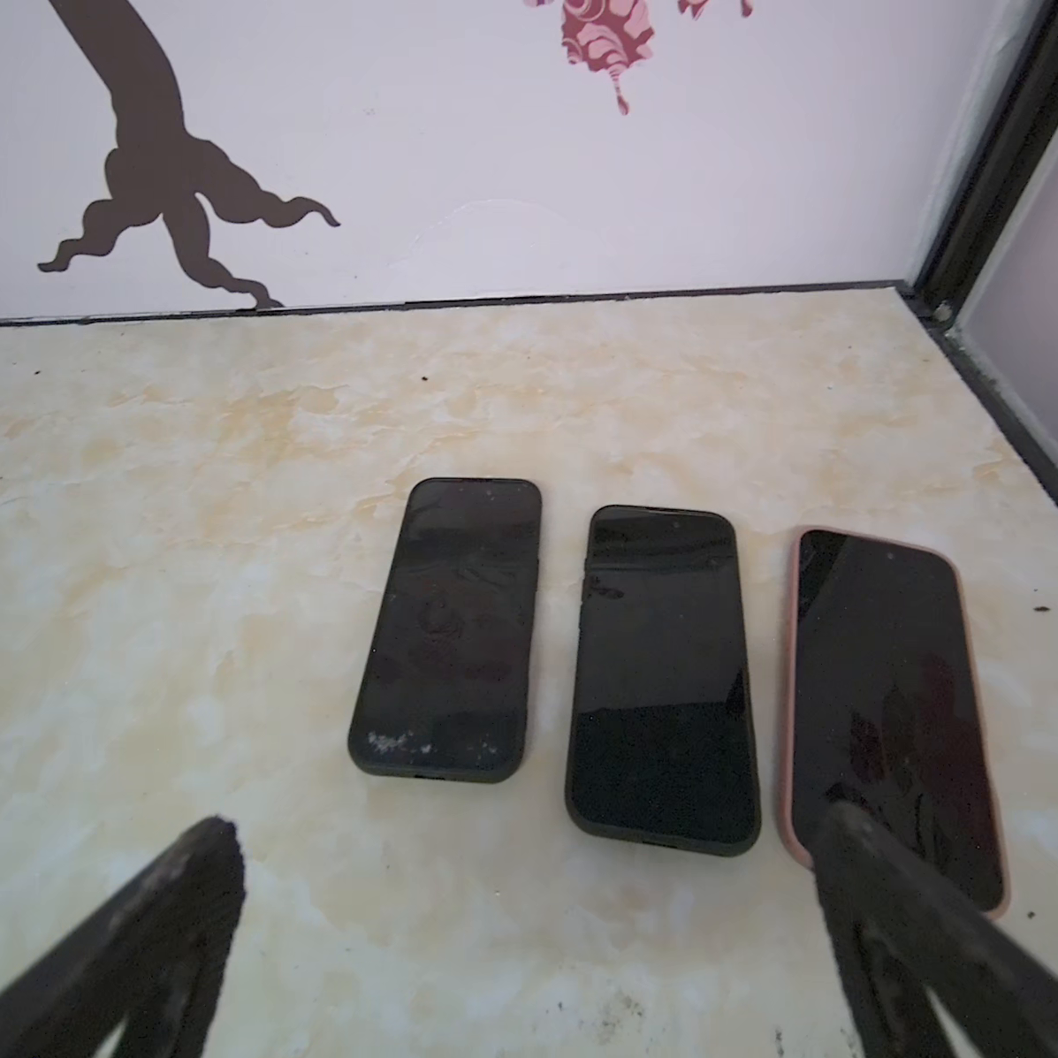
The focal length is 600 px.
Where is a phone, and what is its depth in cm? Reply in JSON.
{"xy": [440, 704], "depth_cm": 25.7}
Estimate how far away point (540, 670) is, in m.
0.274
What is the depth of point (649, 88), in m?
0.415
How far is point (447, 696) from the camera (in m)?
0.260
